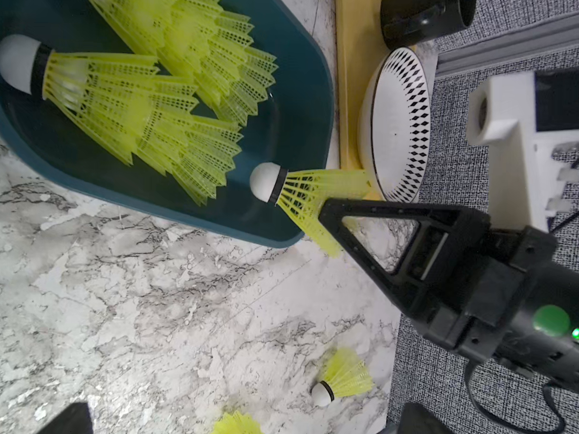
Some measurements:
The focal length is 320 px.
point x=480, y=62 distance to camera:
714 millimetres
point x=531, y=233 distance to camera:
153 millimetres
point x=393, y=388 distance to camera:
711 millimetres
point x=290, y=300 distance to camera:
376 millimetres
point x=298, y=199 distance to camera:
215 millimetres
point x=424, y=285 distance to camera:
175 millimetres
